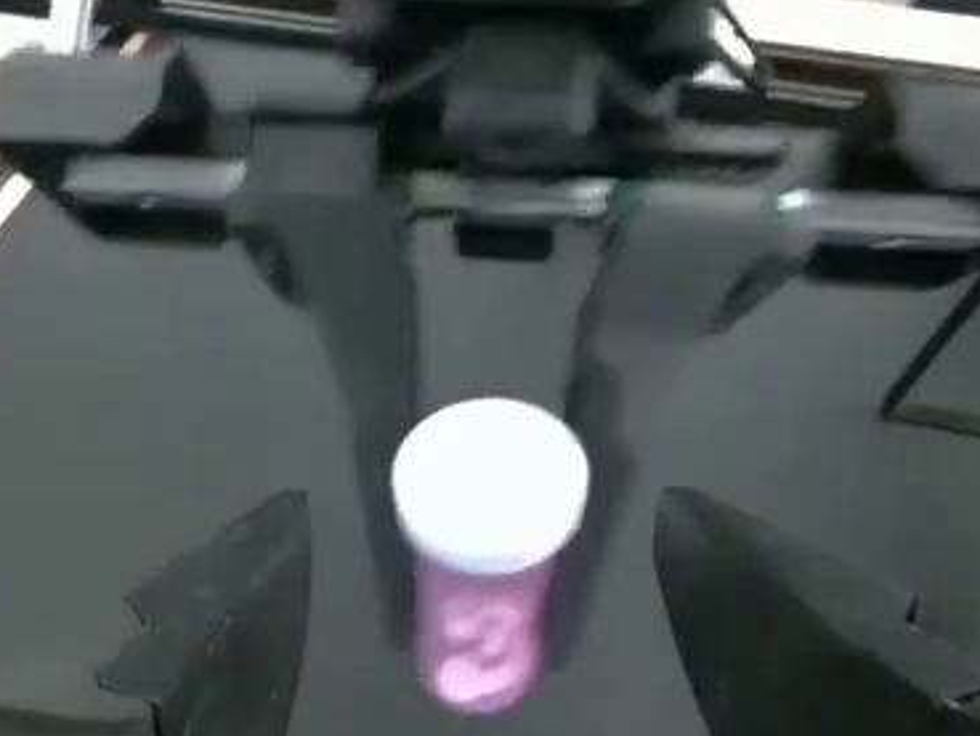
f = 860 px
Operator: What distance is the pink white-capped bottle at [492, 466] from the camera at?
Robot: 12.8 centimeters
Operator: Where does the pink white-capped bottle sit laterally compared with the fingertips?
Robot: 0.3 centimeters right
